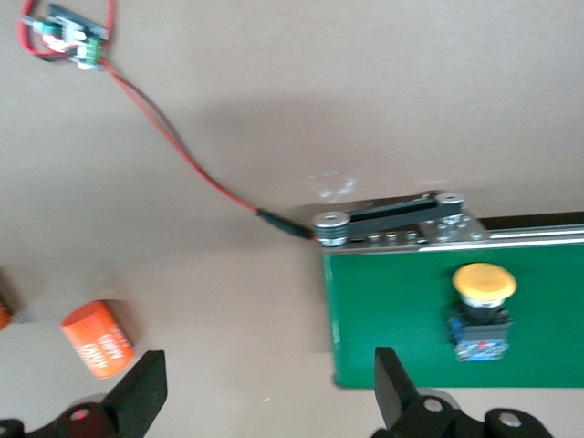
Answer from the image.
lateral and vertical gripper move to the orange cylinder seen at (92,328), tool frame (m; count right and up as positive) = [-0.218, -0.077]
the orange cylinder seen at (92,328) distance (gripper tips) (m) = 0.322
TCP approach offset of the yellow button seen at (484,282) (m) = 0.101
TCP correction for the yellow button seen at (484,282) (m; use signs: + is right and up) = [0.152, 0.009]
